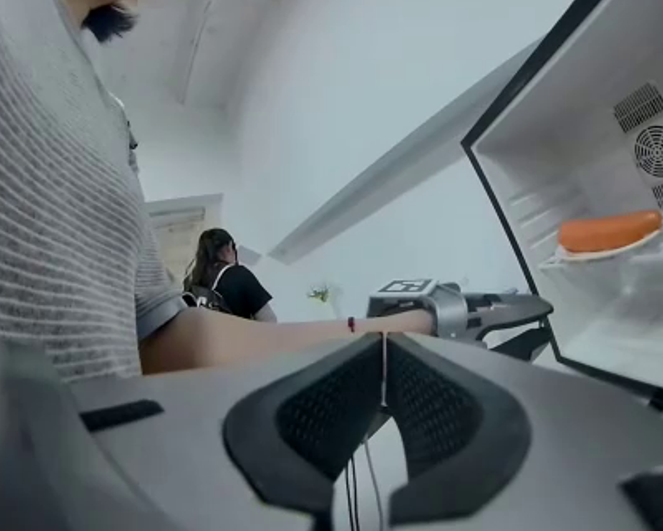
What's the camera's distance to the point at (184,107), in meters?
~2.20 meters
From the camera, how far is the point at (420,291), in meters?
~0.24 meters
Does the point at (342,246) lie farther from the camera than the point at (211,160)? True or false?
false
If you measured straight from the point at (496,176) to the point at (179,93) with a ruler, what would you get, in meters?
~3.09 meters
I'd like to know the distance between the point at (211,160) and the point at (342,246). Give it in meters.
~1.74 meters
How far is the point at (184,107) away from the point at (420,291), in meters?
~3.06 meters
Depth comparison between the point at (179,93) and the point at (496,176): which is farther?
the point at (179,93)
